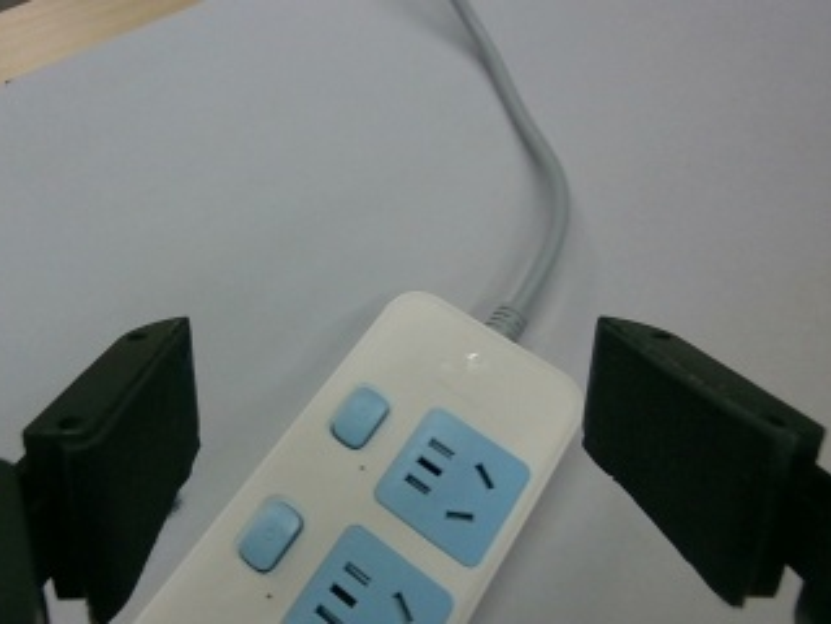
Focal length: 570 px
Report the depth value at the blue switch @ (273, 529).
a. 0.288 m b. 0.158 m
b

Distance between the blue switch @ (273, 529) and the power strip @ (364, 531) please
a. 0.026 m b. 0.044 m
a

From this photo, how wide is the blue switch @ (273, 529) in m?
0.012 m.

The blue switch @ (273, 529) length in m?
0.018 m.

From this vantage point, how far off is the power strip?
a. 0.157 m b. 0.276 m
a

